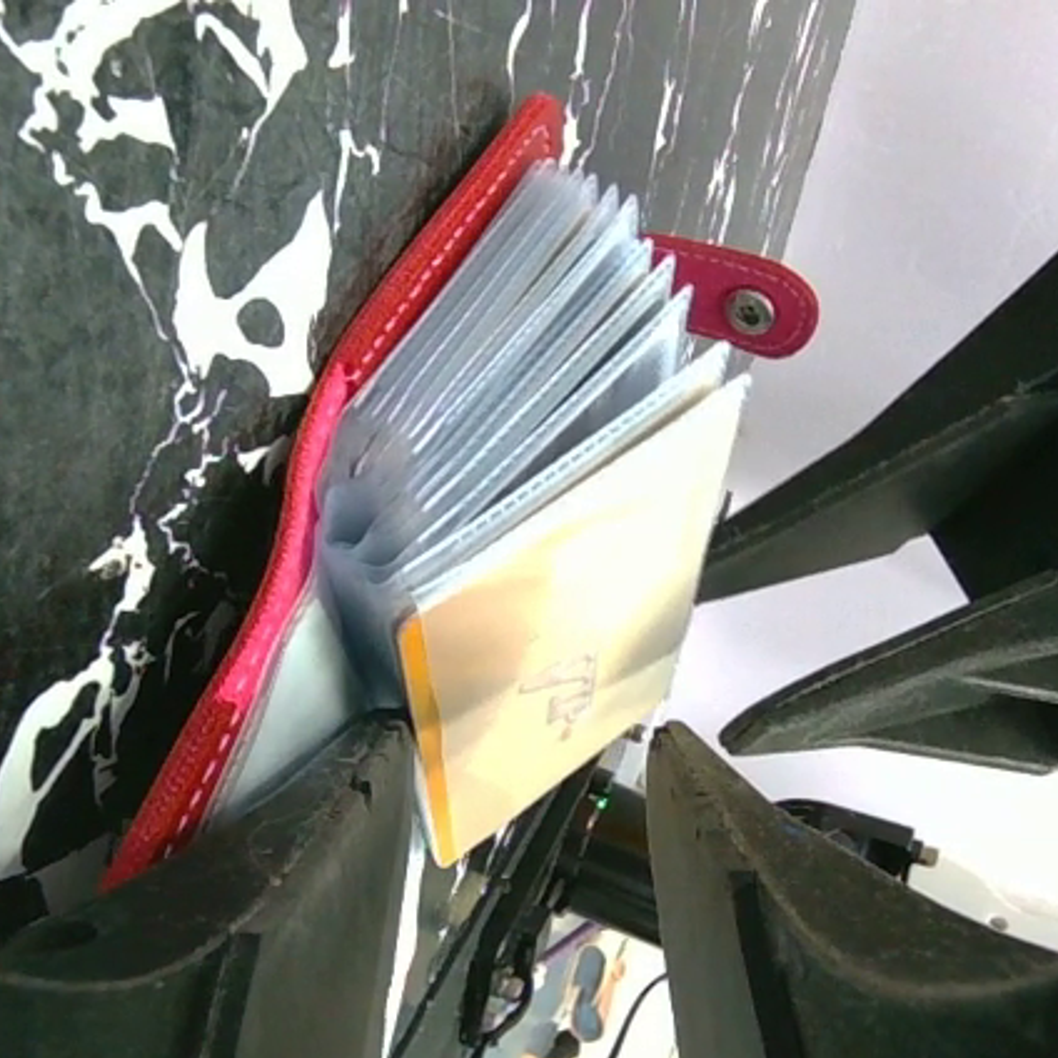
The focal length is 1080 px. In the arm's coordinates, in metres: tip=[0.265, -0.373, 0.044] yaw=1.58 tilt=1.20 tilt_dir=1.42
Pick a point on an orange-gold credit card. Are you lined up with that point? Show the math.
Orange-gold credit card: at (542, 642)
Spot straight below the gripper: (476, 719)
Error right in the image ≈ 0.011 m
Error up in the image ≈ 0.007 m
Image right, in the arm's axes = (cos(yaw), sin(yaw)) = (cos(1.58), sin(1.58)) = (-0.009, 1.000)
Image up, in the arm's axes = (-sin(yaw), cos(yaw)) = (-1.000, -0.009)
Move = error right * image right + error up * image up = 0.011 * (-0.009, 1.000) + 0.007 * (-1.000, -0.009) = (-0.007, 0.011) m
New position = tip + move = (0.265, -0.373) + (-0.007, 0.011) = (0.258, -0.362) m
Distance to move = sqrt((-0.007)^2 + 0.011^2) = 0.013 m
Lined up (within 0.02 m)? 0.013 < 0.02, so yes
